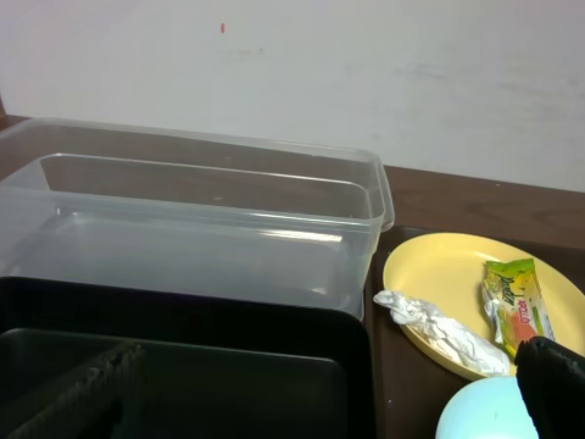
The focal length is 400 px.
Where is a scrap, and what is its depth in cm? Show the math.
Position in the image: (444, 332)
Edge pixels: (432, 349), (453, 318)
Apparent size = sqrt((453 - 432)^2 + (349 - 318)^2) = 37 px
True size ≈ 2.7 cm
Distance = focal length * true size / apparent size = 400 * 2.7 / 37 = 29.2 cm
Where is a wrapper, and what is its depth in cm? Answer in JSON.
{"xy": [512, 303], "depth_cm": 35.3}
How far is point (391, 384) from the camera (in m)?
0.279
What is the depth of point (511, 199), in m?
0.556
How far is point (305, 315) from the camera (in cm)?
27.9
